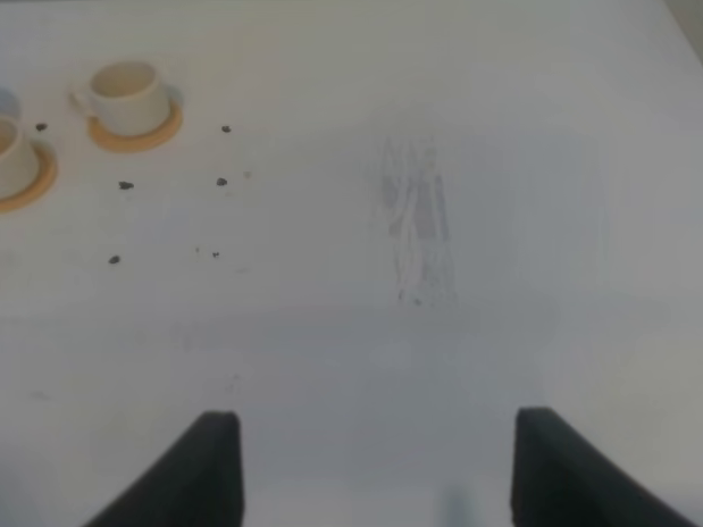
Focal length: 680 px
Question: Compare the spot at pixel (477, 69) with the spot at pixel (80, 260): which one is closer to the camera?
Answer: The spot at pixel (80, 260)

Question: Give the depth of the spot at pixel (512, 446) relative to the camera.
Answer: ~375 mm

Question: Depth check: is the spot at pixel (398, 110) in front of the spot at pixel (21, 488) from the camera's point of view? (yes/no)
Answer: No

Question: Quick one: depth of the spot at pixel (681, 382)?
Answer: ~398 mm

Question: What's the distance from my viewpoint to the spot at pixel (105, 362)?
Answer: ~418 mm

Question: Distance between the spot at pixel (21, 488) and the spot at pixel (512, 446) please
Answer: ~265 mm

